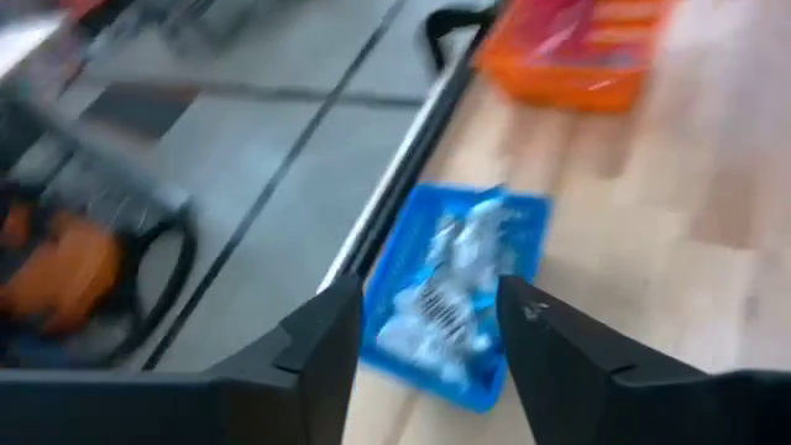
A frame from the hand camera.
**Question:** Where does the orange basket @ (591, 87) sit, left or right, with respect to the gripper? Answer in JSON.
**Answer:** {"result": "right"}

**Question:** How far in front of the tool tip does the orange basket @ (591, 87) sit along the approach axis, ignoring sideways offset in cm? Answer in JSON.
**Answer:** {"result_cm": 28.4}

